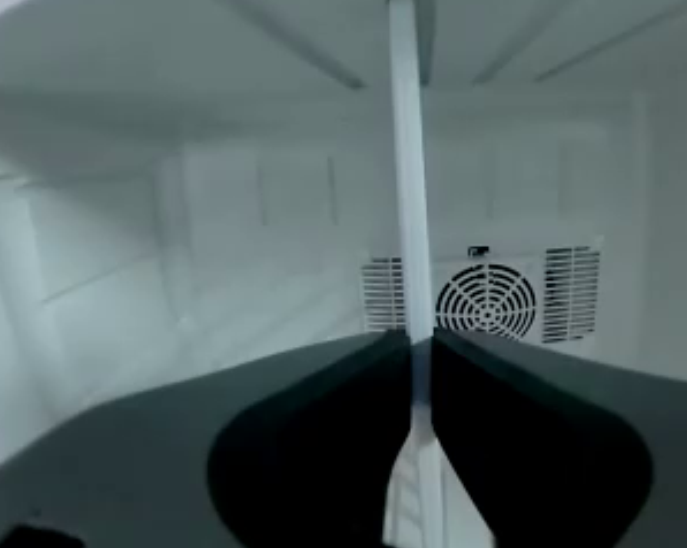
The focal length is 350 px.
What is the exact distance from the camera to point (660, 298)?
21.5cm

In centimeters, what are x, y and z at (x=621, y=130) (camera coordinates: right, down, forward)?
(21.2, -9.8, 19.8)

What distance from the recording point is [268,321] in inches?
13.35

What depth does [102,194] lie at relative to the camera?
211 millimetres

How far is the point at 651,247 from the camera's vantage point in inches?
8.55

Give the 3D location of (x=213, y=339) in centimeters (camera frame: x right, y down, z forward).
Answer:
(-11.9, 6.3, 33.7)

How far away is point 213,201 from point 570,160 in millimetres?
300

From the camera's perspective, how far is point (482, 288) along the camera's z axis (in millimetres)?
276

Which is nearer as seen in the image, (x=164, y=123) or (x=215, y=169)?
(x=164, y=123)

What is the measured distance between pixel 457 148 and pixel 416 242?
6.83 inches

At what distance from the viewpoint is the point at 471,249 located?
26.6cm

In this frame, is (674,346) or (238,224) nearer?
(674,346)

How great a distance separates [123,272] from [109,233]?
0.03 m

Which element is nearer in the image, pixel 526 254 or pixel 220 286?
pixel 526 254

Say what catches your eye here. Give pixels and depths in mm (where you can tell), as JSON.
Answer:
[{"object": "fan vent", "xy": [482, 295], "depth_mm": 278}, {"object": "shelf", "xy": [404, 164]}]

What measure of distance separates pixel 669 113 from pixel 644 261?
0.404 feet

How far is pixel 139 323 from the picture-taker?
0.25 m

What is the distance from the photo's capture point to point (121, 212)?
22.8cm
